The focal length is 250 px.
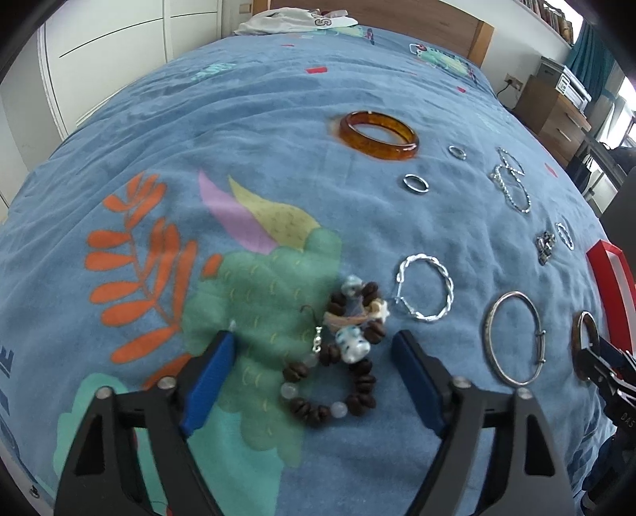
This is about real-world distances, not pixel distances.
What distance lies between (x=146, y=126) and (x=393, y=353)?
1.019 feet

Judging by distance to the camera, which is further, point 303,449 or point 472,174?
point 472,174

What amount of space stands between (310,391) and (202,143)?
0.19 m

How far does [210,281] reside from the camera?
0.11 meters

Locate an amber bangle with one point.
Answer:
(378, 135)

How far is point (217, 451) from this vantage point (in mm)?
77

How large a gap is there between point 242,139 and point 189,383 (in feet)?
0.57

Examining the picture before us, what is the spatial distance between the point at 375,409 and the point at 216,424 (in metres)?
0.07

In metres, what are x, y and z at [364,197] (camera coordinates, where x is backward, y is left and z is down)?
(-0.150, -0.032, -0.045)

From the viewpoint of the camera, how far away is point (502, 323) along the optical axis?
0.12 metres

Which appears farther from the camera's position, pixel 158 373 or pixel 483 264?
pixel 483 264

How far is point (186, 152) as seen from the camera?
0.515 ft

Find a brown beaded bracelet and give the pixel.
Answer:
(352, 345)

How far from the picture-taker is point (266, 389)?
95mm

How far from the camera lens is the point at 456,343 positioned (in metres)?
0.11

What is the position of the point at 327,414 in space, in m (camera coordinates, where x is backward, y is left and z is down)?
(-0.090, -0.005, 0.063)

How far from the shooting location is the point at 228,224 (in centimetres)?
12.8

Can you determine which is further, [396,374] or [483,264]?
[483,264]

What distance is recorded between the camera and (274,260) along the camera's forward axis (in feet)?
0.40
